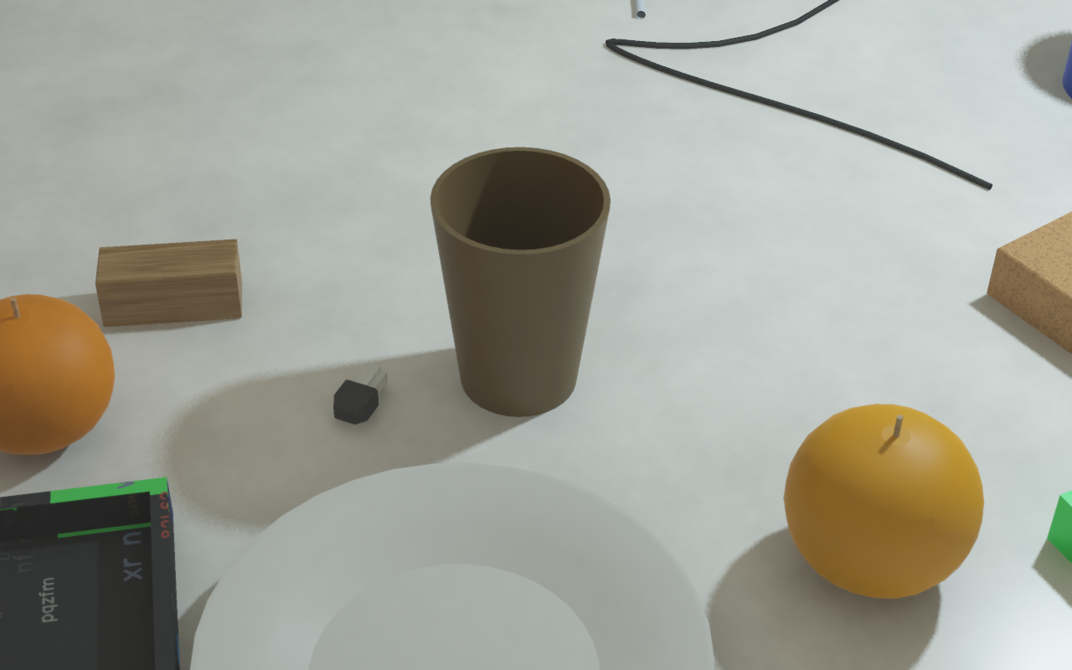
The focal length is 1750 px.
the plug near 359,395/pixel 421,212 closer to camera	plug near 359,395
the cup near 516,291 depth estimate (meters)	0.767
range delta pixel 830,408 minus pixel 249,658 (meters)	0.135
the block near 169,282 observed depth (meters)	0.860
pixel 331,586 depth (meters)	0.738
